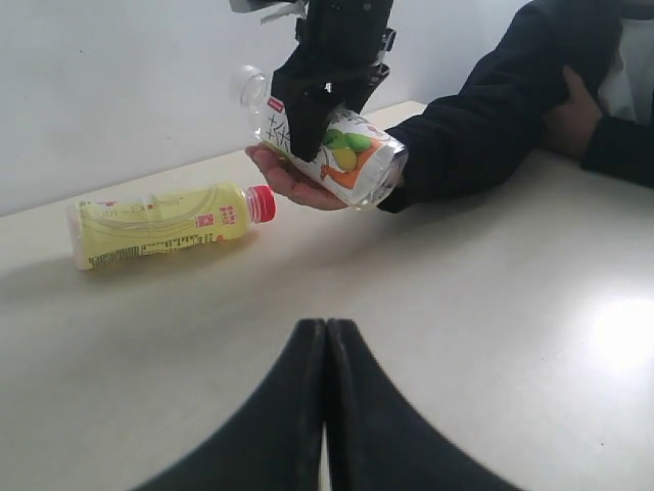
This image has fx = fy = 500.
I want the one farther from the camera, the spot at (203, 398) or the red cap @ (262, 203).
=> red cap @ (262, 203)
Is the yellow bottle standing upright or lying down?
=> Lying on its side
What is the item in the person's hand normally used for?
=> Holding a drink
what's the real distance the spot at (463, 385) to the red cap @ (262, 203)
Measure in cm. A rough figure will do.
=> 27
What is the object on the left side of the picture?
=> It is a yellow bottle with a red cap.
